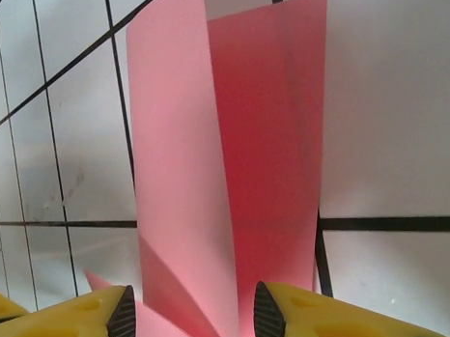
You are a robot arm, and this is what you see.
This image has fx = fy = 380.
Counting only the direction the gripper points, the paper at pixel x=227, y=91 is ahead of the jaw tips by 7 centimetres.
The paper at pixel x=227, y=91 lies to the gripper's right.
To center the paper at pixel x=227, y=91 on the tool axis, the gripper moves 1 centimetre right and 3 centimetres up.
